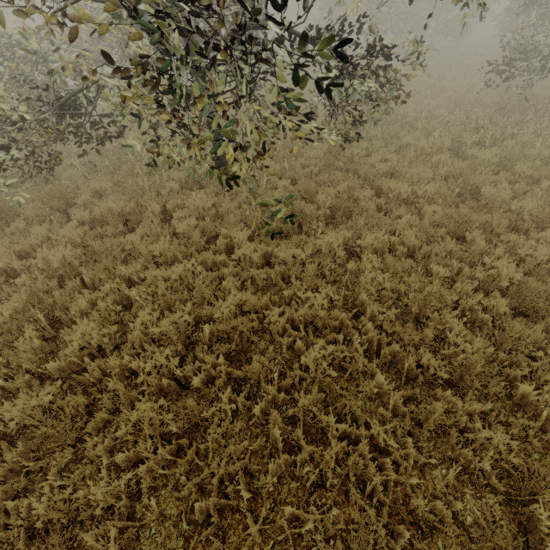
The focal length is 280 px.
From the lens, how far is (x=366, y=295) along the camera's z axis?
14.9 feet

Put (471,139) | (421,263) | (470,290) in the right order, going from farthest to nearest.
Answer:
(471,139)
(421,263)
(470,290)

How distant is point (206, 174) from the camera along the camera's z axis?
537cm

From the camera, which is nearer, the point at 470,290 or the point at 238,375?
the point at 238,375

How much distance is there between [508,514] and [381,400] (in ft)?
4.80

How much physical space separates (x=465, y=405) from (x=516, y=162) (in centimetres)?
778

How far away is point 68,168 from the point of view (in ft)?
31.2

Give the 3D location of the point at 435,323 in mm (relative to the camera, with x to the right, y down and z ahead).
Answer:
(2441, 739, 4188)

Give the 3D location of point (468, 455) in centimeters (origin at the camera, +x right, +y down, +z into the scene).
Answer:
(201, 187, 286)

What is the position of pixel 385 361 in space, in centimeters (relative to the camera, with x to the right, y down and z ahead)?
(160, 125, 397)

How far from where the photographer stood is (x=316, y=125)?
485 centimetres

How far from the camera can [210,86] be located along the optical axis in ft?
7.80

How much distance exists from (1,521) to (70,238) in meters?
4.93

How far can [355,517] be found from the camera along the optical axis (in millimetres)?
2740

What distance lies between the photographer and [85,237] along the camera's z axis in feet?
19.8

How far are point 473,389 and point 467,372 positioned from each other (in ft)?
0.70

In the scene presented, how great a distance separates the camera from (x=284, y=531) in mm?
2730

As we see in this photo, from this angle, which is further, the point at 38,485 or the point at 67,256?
the point at 67,256

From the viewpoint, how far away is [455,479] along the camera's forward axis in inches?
117

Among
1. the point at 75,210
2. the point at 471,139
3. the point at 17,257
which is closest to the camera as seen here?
the point at 17,257

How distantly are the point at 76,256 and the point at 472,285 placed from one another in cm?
750

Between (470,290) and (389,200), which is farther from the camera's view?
(389,200)

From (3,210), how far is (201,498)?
867cm
